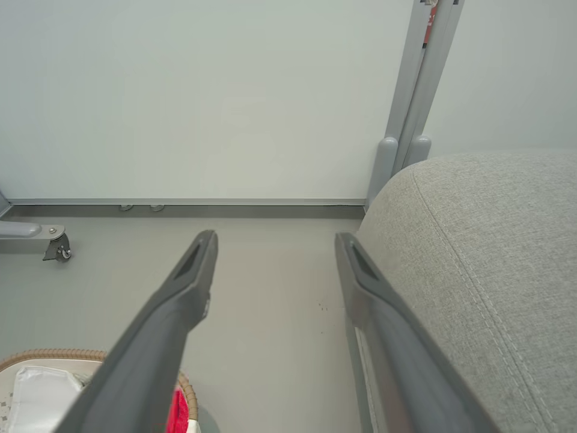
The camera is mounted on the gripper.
**Is the point at (399, 189) out past 28in from the camera? Write 1 for yes and 0 for no.**
0

**I'm wondering how far the point at (399, 189) is from the point at (285, 193). I need it in inches. Number only.**
14.7

**Depth estimate for the point at (303, 375), please. I need it in inches. Number only.**
19.2

